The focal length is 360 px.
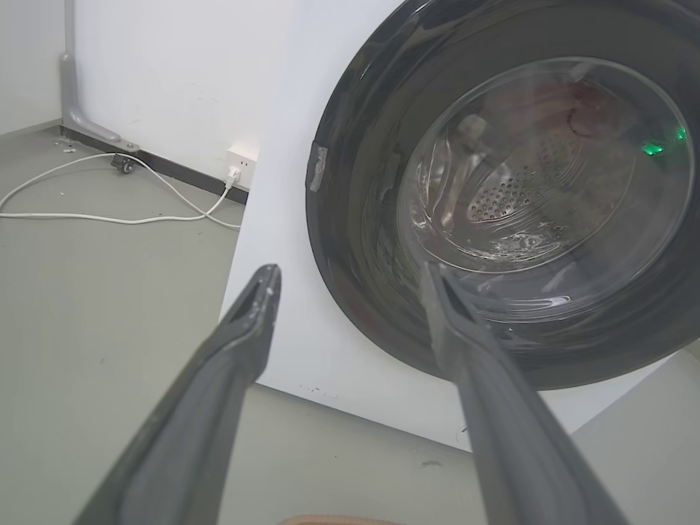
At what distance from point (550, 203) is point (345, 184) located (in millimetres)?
258

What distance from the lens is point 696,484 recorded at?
31.44 inches

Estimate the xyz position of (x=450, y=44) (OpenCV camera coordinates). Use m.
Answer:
(0.085, -0.187, 0.294)

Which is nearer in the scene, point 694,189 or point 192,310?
point 694,189

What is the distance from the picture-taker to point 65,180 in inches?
36.16

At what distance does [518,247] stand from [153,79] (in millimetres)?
1006

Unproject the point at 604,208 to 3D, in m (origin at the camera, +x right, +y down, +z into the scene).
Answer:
(0.302, -0.065, 0.410)

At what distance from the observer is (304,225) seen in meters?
0.432

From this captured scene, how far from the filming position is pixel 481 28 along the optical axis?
0.285 m

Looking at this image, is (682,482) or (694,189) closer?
(694,189)

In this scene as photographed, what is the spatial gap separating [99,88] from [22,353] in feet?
2.532

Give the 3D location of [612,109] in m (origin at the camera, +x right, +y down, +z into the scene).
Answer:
(0.261, -0.152, 0.336)

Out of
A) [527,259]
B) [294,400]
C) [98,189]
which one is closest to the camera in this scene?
[527,259]

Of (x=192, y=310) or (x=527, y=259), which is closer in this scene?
(x=527, y=259)

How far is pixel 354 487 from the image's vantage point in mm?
572

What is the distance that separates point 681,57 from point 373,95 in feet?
0.864

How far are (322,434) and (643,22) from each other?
2.203 feet

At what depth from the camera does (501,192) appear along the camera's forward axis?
0.430 m

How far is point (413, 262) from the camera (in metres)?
0.449

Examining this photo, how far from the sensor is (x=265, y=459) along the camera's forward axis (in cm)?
56.2

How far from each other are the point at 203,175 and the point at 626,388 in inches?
44.61

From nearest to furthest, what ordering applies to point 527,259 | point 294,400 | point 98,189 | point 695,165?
point 695,165
point 527,259
point 294,400
point 98,189

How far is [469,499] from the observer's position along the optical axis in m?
0.612
